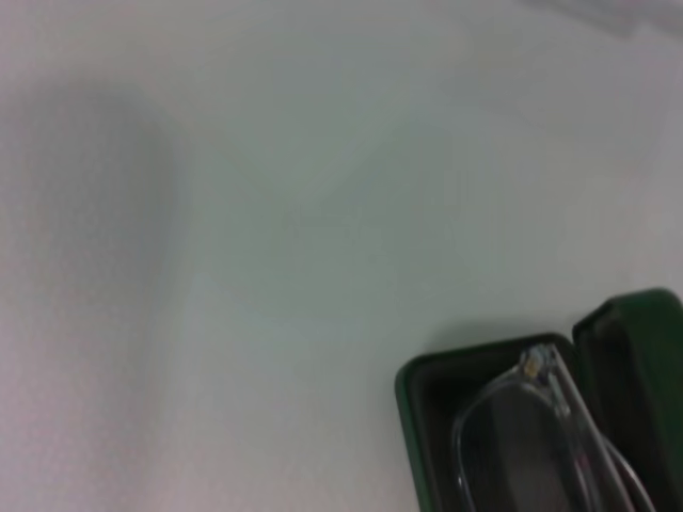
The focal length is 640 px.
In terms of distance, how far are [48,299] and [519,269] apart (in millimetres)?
180

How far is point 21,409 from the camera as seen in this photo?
221 millimetres

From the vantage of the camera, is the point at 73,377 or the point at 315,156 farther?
the point at 315,156

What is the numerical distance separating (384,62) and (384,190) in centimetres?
6.0

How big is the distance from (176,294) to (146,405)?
0.041m

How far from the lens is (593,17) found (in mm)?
308

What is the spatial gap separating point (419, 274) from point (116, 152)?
12.8 centimetres

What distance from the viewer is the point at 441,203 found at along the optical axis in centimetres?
26.9

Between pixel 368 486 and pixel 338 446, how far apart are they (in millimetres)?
18

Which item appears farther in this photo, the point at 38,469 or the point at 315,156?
the point at 315,156

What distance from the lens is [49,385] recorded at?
0.737ft

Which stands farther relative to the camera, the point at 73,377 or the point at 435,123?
the point at 435,123

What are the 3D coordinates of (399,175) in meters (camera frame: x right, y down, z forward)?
(0.021, -0.035, 0.269)

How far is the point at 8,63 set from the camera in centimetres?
25.5

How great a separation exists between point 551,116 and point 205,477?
0.680 feet

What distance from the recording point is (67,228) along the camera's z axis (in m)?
0.241

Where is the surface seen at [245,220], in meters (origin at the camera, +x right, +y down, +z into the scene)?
(-0.040, -0.015, 0.253)

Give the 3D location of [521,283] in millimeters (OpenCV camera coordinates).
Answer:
(70, 10, 264)

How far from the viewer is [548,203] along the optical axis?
277 mm

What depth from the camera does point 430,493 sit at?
0.226 metres

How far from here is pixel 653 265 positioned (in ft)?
0.905
